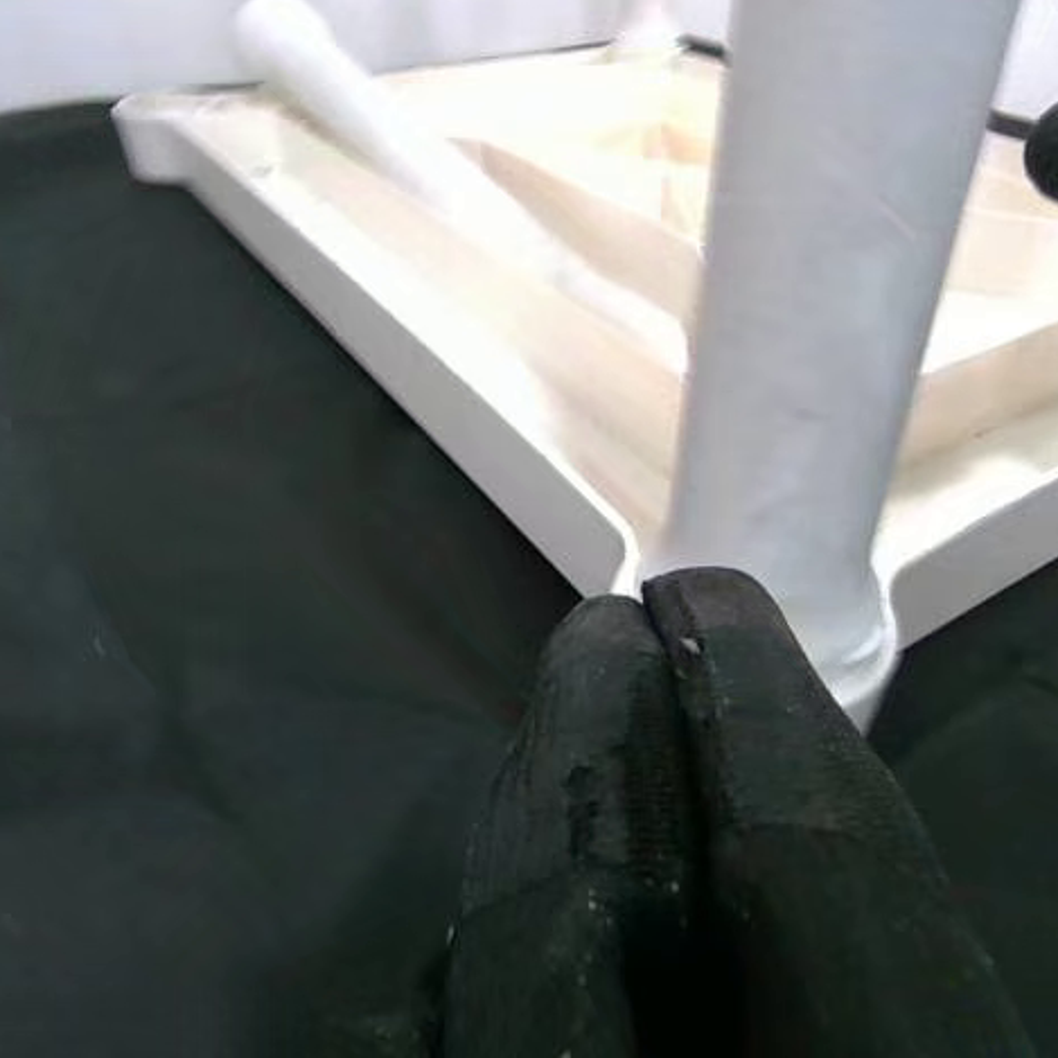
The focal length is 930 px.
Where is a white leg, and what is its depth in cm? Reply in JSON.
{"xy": [862, 75], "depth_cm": 10.3}
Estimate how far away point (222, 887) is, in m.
0.153
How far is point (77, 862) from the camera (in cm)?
15.6
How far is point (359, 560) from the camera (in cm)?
22.1
